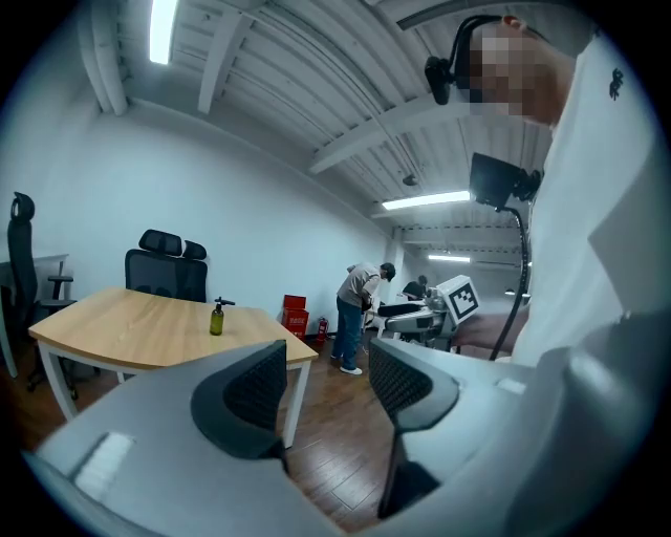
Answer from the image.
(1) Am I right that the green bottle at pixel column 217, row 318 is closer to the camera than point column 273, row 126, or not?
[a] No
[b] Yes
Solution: [b]
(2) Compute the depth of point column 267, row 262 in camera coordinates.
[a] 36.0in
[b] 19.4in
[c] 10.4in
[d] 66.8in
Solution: [d]
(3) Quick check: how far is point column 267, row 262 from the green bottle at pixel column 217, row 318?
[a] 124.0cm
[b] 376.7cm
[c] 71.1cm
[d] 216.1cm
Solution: [a]
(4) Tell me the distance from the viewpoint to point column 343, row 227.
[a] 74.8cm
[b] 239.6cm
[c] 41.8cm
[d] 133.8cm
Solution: [b]
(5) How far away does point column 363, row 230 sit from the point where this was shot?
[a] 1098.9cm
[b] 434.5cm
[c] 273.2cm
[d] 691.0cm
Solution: [c]
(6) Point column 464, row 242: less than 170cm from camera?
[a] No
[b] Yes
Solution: [a]
